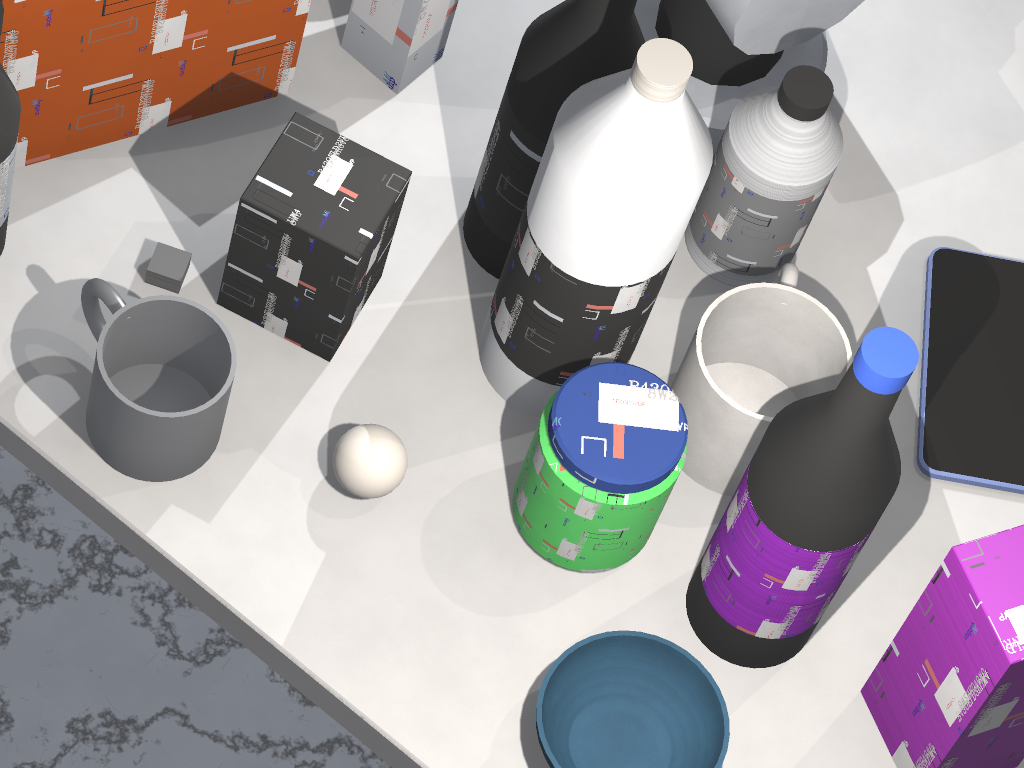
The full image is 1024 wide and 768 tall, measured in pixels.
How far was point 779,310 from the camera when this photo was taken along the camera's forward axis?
2.131 meters

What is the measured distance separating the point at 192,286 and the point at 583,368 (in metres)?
0.256

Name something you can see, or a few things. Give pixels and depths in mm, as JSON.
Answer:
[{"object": "jar", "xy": [600, 467], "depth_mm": 2012}, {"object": "ball", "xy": [370, 461], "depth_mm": 2068}]

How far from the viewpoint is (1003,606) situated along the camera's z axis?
1.926 m

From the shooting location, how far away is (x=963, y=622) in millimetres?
1950

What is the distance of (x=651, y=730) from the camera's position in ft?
6.755

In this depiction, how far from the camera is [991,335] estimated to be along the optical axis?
222.5 cm

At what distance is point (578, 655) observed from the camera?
6.702ft

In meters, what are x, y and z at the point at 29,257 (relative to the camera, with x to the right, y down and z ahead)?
(-0.282, -0.074, 2.139)

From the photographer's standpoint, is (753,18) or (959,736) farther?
(753,18)

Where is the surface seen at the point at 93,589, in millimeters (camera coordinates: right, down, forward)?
(-312, 153, 2734)

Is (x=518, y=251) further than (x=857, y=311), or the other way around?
(x=857, y=311)

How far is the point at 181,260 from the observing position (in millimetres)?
2140

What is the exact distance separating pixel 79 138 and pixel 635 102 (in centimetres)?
40.6

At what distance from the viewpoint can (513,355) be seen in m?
2.111

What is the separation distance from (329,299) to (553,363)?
133 millimetres

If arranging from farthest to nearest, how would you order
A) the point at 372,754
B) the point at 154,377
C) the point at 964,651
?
the point at 372,754, the point at 154,377, the point at 964,651

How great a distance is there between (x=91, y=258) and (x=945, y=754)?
574 millimetres
